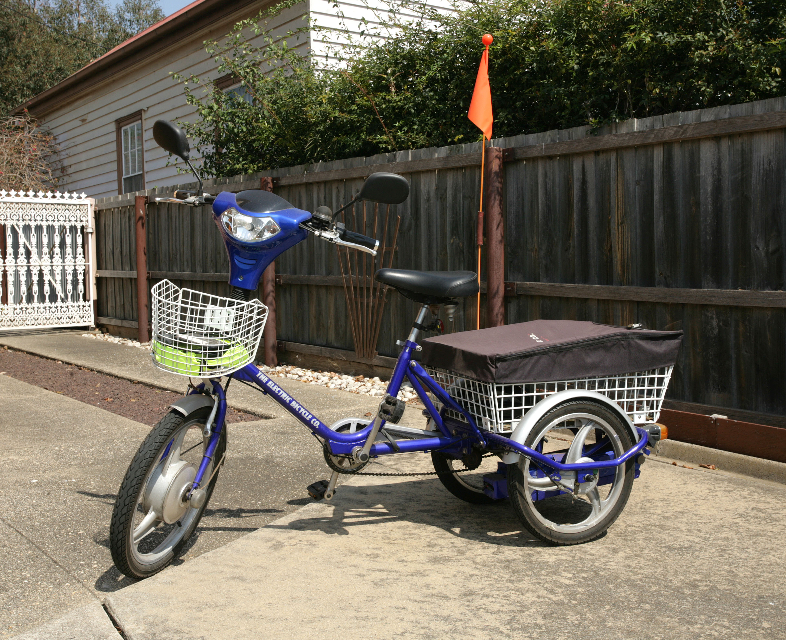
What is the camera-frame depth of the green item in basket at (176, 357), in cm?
302.9
